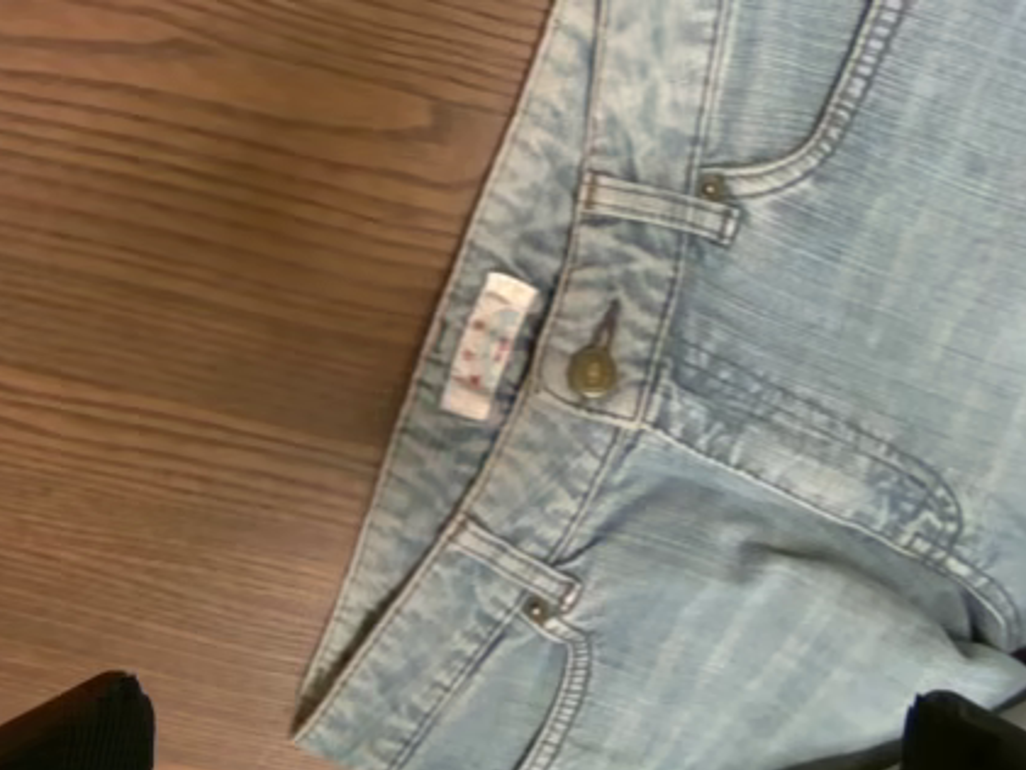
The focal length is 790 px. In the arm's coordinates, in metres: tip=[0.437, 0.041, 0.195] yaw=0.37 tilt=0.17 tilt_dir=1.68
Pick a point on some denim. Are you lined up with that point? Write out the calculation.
Denim: at (927, 215)
Where the gripper would land: (506, 372)
Gap right in the picture ≈ 0.148 m
Gap up in the picture ≈ 0.056 m
Picture right, in the arm's axes = (cos(yaw), sin(yaw)) = (cos(0.37), sin(0.37)) = (0.932, 0.362)
Picture up, in the arm's axes = (-sin(yaw), cos(yaw)) = (-0.362, 0.932)
Move = gap right * picture right + gap up * picture up = 0.148 * (0.932, 0.362) + 0.056 * (-0.362, 0.932) = (0.118, 0.106) m
New position = tip + move = (0.437, 0.041) + (0.118, 0.106) = (0.555, 0.147) m
Distance to move = sqrt(0.118^2 + 0.106^2) = 0.159 m
Lined up (within 0.02 m)? 0.159 >= 0.02, so no
